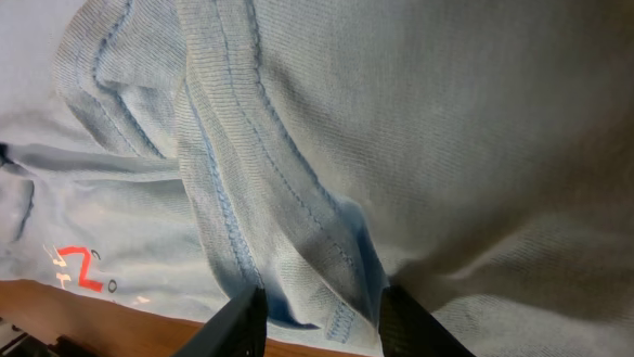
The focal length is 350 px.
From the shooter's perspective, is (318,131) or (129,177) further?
(129,177)

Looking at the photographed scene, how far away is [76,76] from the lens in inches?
4.07

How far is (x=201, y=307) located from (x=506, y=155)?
202 mm

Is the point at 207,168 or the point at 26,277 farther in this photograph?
the point at 26,277

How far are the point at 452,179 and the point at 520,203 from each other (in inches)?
0.61

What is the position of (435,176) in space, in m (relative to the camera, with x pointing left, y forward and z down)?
(-0.026, 0.077, 0.000)

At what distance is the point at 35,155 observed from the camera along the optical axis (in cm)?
21.3

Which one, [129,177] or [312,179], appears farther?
[129,177]

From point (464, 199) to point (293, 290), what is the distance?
0.06m

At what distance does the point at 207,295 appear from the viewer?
205mm

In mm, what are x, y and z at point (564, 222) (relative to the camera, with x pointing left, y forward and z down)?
(-53, 74, 9)

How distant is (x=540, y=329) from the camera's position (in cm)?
9.0

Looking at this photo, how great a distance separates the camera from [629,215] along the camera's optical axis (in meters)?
0.07

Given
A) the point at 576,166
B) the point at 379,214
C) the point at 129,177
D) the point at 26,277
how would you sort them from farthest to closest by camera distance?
1. the point at 26,277
2. the point at 129,177
3. the point at 379,214
4. the point at 576,166

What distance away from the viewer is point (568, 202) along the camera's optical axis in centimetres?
7.1

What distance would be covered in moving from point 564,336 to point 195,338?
89mm

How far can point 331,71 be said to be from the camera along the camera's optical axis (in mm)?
72

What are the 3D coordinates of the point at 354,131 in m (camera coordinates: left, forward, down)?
(-0.008, 0.078, -0.010)

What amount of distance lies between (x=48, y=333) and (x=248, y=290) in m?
0.65

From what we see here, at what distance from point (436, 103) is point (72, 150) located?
0.20 meters

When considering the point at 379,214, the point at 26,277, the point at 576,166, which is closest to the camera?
the point at 576,166

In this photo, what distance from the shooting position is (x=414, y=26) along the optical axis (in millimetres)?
63

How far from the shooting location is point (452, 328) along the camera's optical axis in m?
0.10
